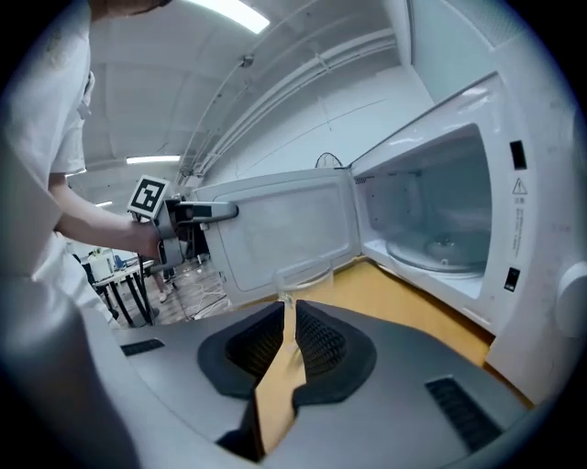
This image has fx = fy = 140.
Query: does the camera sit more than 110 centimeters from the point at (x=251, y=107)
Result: Yes.
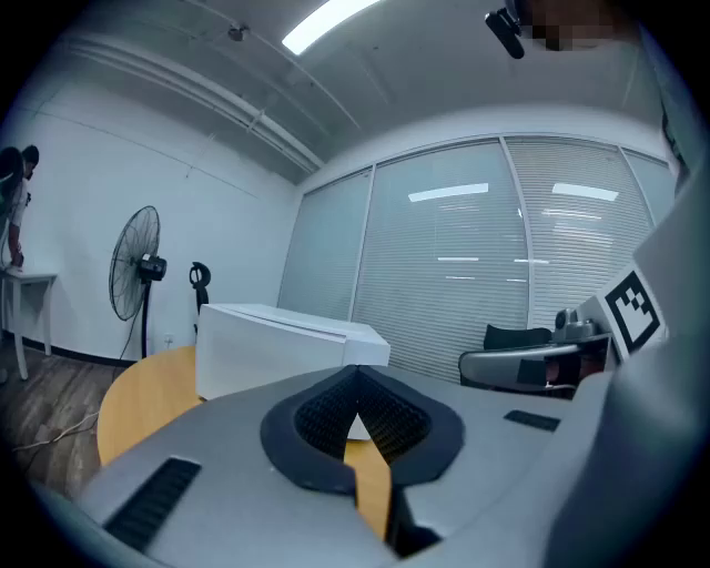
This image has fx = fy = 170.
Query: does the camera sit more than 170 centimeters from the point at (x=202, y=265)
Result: No.
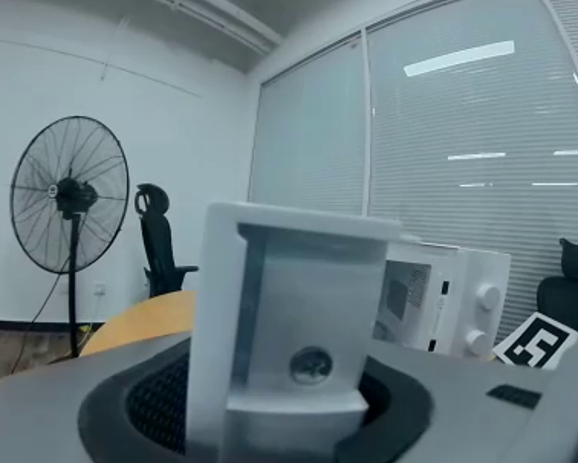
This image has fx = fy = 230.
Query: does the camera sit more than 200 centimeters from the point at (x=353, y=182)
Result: No.
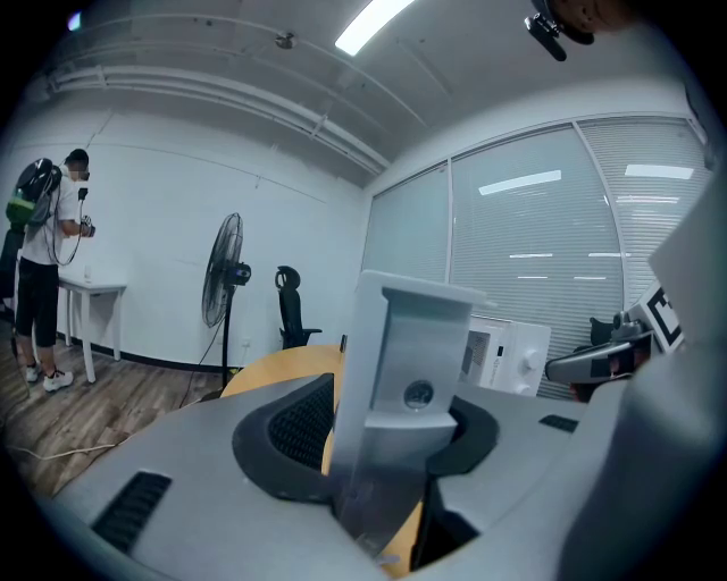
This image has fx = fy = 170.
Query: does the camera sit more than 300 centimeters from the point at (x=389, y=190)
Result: No.
